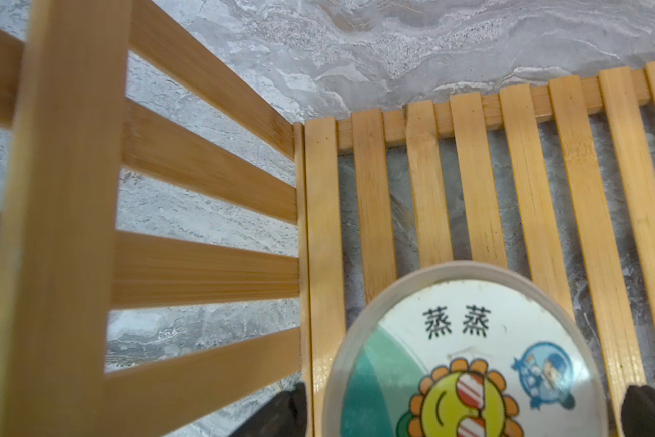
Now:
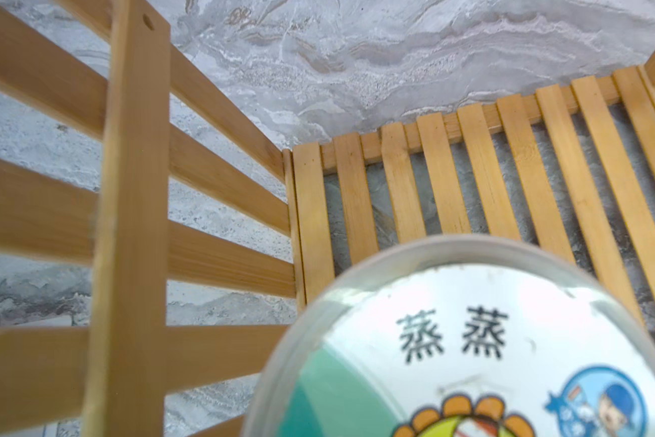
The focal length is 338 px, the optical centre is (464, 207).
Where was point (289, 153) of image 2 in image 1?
[301, 127]
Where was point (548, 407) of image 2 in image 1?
moved
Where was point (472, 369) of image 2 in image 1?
moved
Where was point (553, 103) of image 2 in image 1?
[619, 90]
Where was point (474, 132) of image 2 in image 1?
[518, 119]
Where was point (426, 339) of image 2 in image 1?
moved
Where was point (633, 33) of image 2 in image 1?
out of view
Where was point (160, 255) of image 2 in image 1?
[100, 286]
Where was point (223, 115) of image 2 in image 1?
[215, 84]
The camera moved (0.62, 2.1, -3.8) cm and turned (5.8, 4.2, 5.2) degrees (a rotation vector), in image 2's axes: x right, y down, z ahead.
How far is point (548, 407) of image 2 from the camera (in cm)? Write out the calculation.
In image 1: it moved, so can't triangulate
Estimated depth ≈ 5.9 cm
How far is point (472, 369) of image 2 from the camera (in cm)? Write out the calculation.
In image 1: it moved, so can't triangulate
Estimated depth ≈ 6.1 cm
